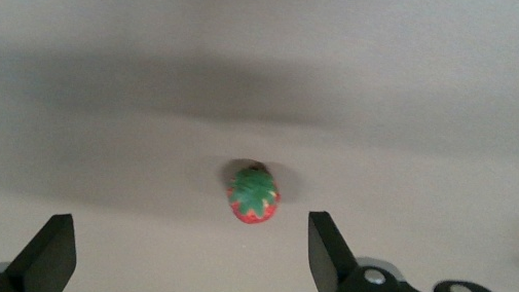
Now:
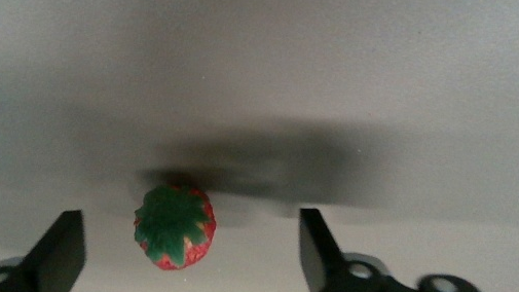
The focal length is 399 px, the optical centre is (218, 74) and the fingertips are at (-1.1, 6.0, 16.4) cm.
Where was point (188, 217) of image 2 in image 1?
[265, 187]
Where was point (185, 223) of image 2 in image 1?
[263, 191]
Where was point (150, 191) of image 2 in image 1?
[240, 170]
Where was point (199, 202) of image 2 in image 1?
[271, 179]
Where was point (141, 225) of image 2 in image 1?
[236, 189]
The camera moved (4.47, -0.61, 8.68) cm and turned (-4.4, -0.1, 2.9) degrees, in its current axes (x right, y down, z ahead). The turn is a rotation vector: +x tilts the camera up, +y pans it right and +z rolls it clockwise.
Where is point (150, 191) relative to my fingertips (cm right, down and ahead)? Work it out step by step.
Same point in image 1: (240, 170)
Lens distortion: small
With the camera's turn undone = (240, 170) rotated by (4.4, 0.1, -2.9) degrees = (244, 137)
Parallax in x = 244 - 150 = 94 px
Pixels from centre = 244 - 218 = 26 px
Depth = (focal length × move right - pixels from centre × move ahead) / parallax = (399 × 4.47 - 26 × 8.68) / 94 = (1783.53 - 225.68) / 94 = 1557.85 / 94 = 16.6 cm
Right of the camera = (x - centre x) × depth / focal length = (150 - 218) × 16.6 / 399 = -2.8 cm
Down from the camera = (y - centre y) × depth / focal length = (191 - 74) × 16.6 / 399 = 4.9 cm
From the fingertips = (right, down, depth) - fingertips = (-2.8, 4.9, 16.6) - (-1.1, 6.0, 16.4) = (-1.7, -1.1, 0.2) cm
Between the fingers? maybe
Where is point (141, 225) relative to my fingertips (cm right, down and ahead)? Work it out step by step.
Same point in image 1: (236, 189)
Lens distortion: small
With the camera's turn undone = (236, 189) rotated by (4.4, 0.1, -2.9) degrees = (241, 155)
Parallax in x = 241 - 141 = 100 px
Pixels from centre = 241 - 218 = 23 px
Depth = (focal length × move right - pixels from centre × move ahead) / parallax = (399 × 4.47 - 23 × 8.68) / 100 = (1783.53 - 199.64) / 100 = 1583.89 / 100 = 15.8 cm
Right of the camera = (x - centre x) × depth / focal length = (141 - 218) × 15.8 / 399 = -3.0 cm
Down from the camera = (y - centre y) × depth / focal length = (225 - 74) × 15.8 / 399 = 6.0 cm
From the fingertips = (right, down, depth) - fingertips = (-3.0, 6.0, 15.8) - (-1.1, 6.0, 16.4) = (-1.9, 0.0, -0.6) cm
Between the fingers? yes
